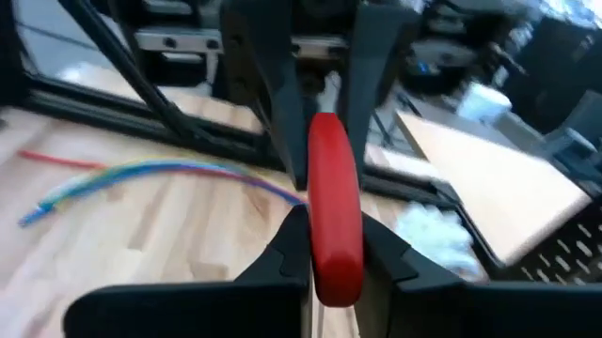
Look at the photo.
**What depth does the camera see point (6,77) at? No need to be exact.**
Depth: 15 in.

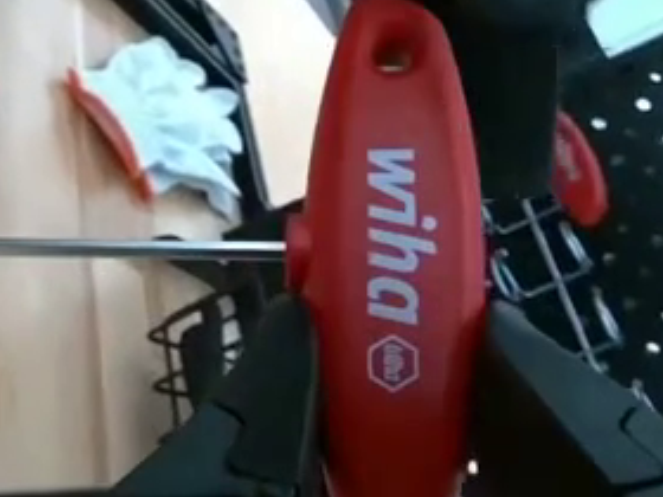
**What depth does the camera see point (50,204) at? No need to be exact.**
Depth: 15 in.

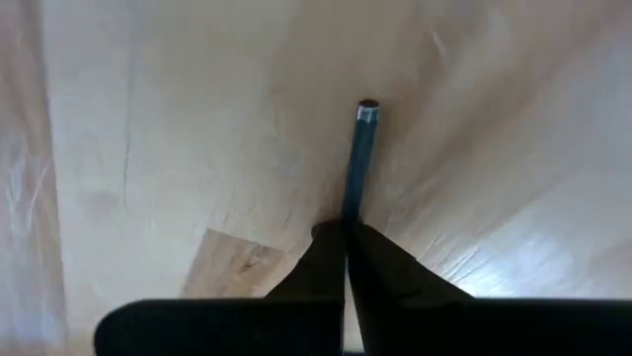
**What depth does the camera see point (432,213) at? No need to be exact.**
Depth: 4 in.

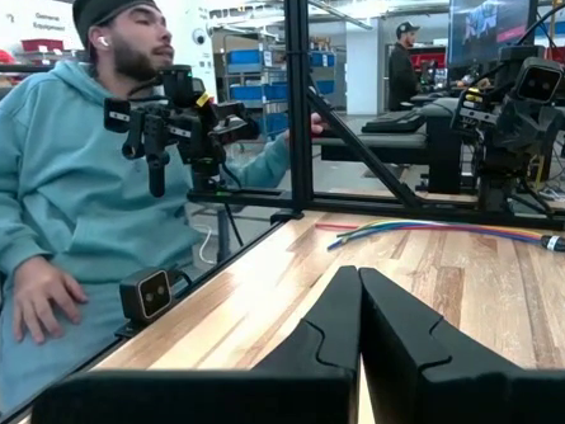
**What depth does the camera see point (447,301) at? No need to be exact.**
Depth: 18 in.

